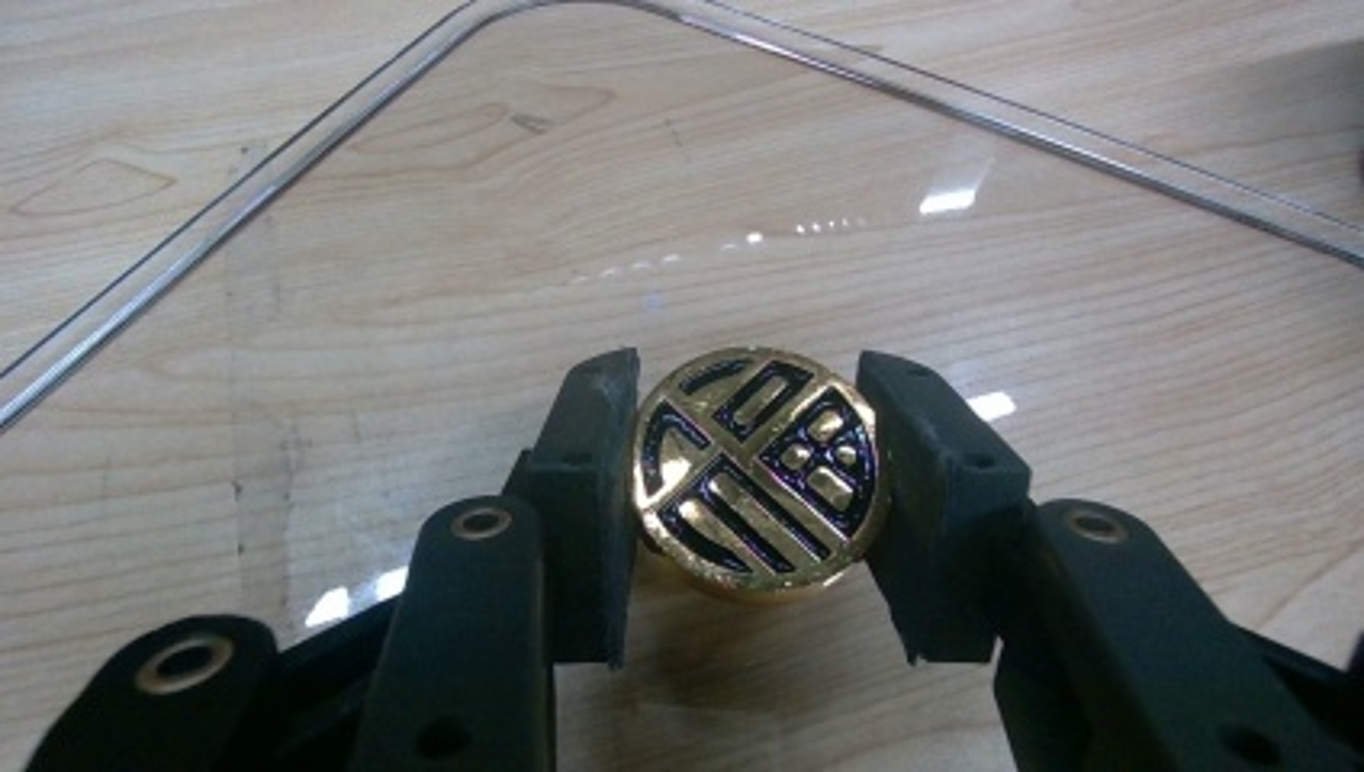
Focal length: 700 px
To grasp the round gold knob at (760, 487), the gripper must open about 0.03 m.
The round gold knob at (760, 487) lies at roughly 0.08 m from the camera.
